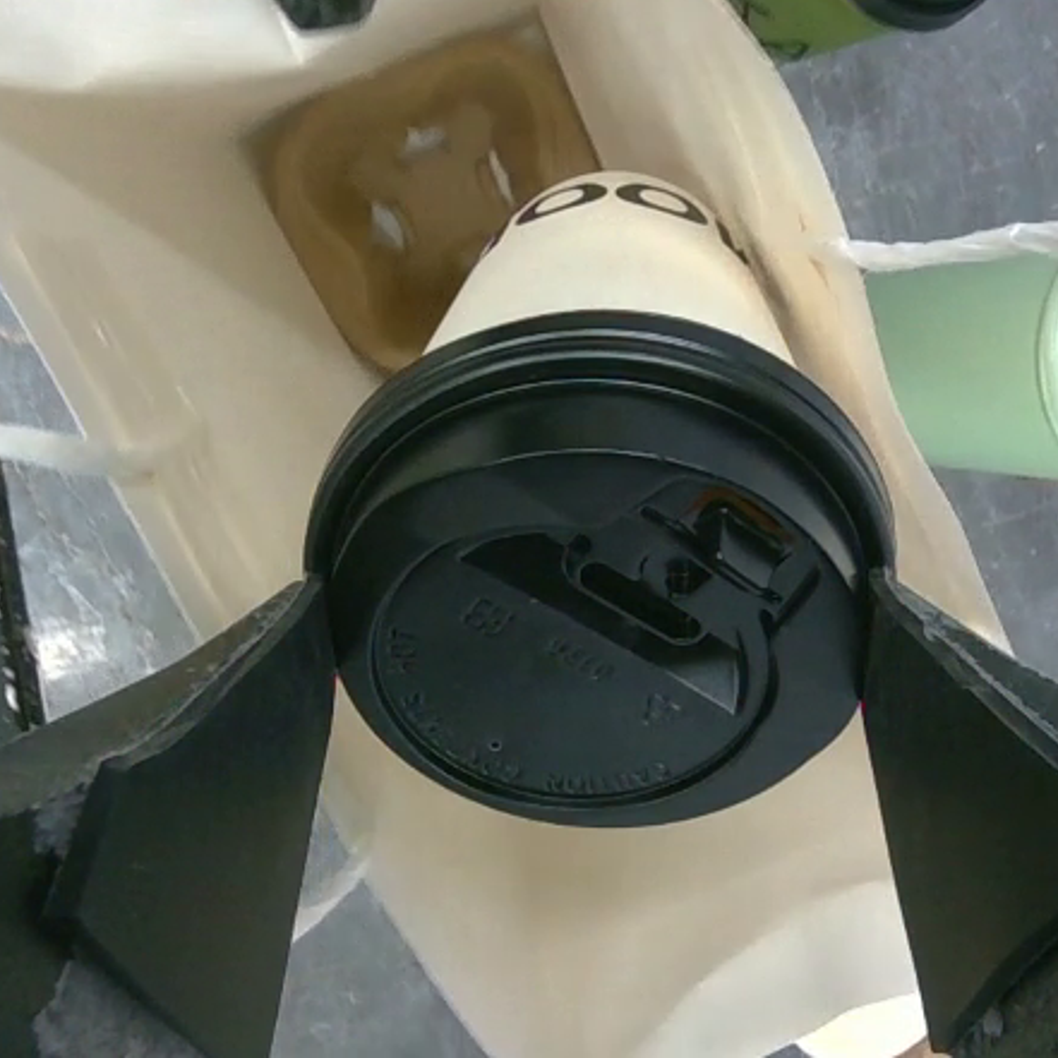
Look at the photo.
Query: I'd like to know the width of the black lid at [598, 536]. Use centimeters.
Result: 7.7 cm
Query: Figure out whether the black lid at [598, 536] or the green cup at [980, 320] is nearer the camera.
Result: the black lid
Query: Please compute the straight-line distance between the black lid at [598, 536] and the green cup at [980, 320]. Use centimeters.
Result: 32.7 cm
